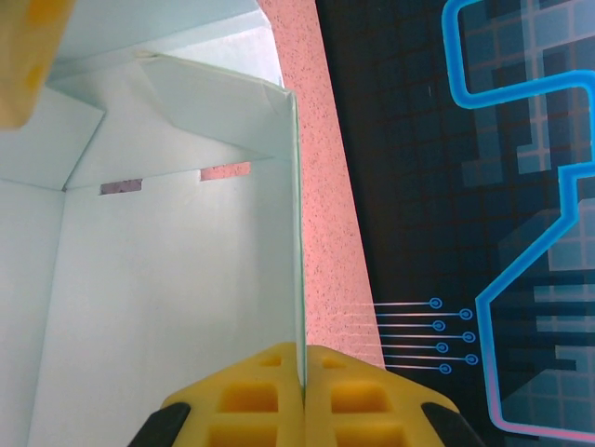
(1) Depth of the spot at pixel column 266, row 223 from the viewer (meters)? Reply in plain English.
Solution: The camera is separated from the spot at pixel column 266, row 223 by 0.126 metres.
(2) Range to the spot at pixel column 299, row 93 (meters)? Reply in plain English.
Solution: From the viewpoint of this photo, the spot at pixel column 299, row 93 is 0.387 metres away.
(3) Of the spot at pixel column 96, row 303 and the spot at pixel column 385, row 172, which is a longer way from the camera? Reply in plain English.
Solution: Of the spot at pixel column 96, row 303 and the spot at pixel column 385, row 172, the one farther from the camera is the spot at pixel column 385, row 172.
(4) hey which is further back, the spot at pixel column 530, row 34 or the spot at pixel column 566, row 428
Reply in plain English.
Solution: For the spot at pixel column 530, row 34 versus the spot at pixel column 566, row 428, the deeper object is the spot at pixel column 566, row 428.
(5) The spot at pixel column 390, row 168 closer than 0.24 metres to the lens? Yes or no?
Solution: no
(6) Please estimate how far the spot at pixel column 385, row 172 lies from the spot at pixel column 299, row 93. Give it in meters. Reply in plain English.
Solution: Measured in 3D, the distance from the spot at pixel column 385, row 172 to the spot at pixel column 299, row 93 is 0.182 metres.
(7) need distance the spot at pixel column 566, row 428 to the spot at pixel column 266, row 223
Give it in meters. Reply in plain English.
Solution: The distance of the spot at pixel column 566, row 428 from the spot at pixel column 266, row 223 is about 0.608 metres.
